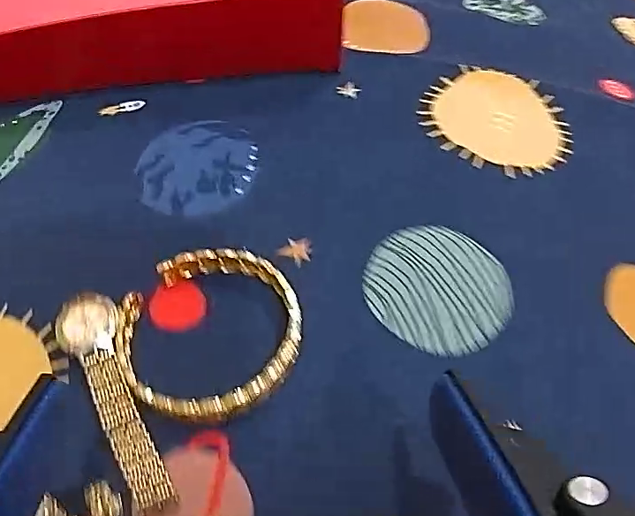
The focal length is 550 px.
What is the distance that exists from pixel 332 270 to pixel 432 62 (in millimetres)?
133

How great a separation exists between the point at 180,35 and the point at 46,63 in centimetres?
6.7

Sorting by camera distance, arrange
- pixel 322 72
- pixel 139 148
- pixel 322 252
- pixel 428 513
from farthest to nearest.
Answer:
1. pixel 322 72
2. pixel 139 148
3. pixel 322 252
4. pixel 428 513

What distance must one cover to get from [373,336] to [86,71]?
0.586ft

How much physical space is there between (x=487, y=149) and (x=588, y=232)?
2.16 inches

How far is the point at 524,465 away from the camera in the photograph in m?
0.084

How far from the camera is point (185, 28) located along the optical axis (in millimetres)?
216

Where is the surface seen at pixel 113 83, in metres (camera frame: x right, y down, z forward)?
(-0.097, -0.084, 0.241)

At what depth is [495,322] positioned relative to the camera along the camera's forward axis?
6.81 inches

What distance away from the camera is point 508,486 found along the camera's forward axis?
81 mm

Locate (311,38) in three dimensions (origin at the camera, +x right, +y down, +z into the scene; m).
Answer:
(-0.001, -0.097, 0.228)

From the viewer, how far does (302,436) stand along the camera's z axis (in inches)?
5.98

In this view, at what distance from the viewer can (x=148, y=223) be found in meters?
0.196

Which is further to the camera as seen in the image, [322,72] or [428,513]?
[322,72]

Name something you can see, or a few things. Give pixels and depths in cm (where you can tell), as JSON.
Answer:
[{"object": "dark blue planet-print cloth", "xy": [515, 353], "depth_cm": 16.7}, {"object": "gold chain-link bangle", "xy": [232, 336]}]

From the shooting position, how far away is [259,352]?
167mm

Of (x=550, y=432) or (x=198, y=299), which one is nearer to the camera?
(x=550, y=432)

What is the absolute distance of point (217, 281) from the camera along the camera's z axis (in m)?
0.182
